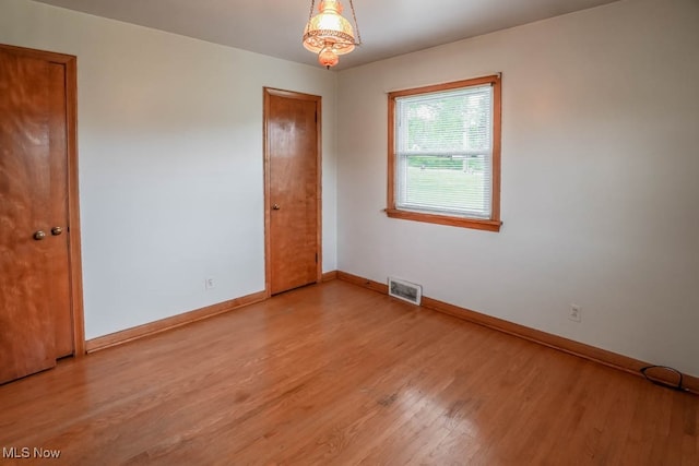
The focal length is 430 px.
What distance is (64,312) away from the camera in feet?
9.78

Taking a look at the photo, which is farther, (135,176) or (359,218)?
(359,218)

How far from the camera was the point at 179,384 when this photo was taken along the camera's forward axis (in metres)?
2.70

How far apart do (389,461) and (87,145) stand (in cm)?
283

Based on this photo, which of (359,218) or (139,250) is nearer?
(139,250)

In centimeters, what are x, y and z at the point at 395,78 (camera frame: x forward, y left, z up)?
(414, -45, 151)

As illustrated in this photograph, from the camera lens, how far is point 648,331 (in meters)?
2.79

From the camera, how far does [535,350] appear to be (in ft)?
10.4

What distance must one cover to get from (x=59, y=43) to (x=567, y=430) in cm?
389

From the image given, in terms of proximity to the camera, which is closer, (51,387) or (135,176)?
(51,387)

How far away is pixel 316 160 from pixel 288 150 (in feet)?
1.28

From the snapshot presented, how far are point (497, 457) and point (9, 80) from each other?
3.50m

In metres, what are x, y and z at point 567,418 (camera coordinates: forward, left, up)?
(2.34, -1.20, -1.02)

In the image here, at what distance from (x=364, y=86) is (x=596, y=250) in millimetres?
2732

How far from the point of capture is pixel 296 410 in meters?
2.41

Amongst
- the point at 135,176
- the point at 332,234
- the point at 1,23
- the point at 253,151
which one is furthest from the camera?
the point at 332,234

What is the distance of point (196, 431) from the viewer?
2.23m

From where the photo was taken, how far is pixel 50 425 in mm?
2275

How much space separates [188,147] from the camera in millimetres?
3588

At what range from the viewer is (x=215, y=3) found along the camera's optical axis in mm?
2779

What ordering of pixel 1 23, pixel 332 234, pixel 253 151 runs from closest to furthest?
1. pixel 1 23
2. pixel 253 151
3. pixel 332 234

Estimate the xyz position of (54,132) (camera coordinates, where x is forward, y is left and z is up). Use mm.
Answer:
(2818, 1959, 666)

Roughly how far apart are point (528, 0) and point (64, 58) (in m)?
3.06
